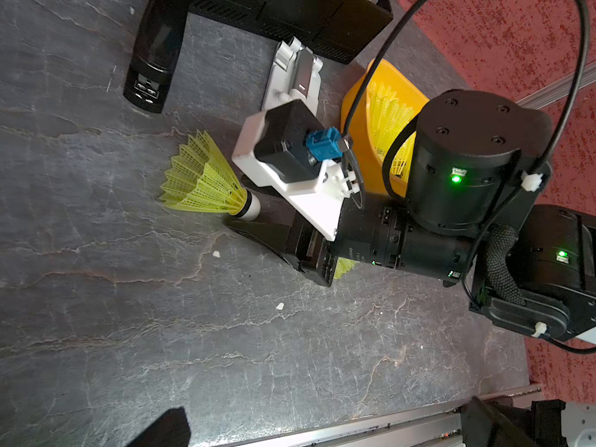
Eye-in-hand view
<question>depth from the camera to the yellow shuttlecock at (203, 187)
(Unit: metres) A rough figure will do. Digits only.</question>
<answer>0.22</answer>
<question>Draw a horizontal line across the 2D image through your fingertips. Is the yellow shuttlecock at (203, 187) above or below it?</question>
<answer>above</answer>
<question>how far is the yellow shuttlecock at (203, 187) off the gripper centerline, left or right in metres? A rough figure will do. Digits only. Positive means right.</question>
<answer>-0.09</answer>
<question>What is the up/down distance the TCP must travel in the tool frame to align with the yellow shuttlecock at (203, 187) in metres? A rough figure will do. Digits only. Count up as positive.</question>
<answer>+0.03</answer>
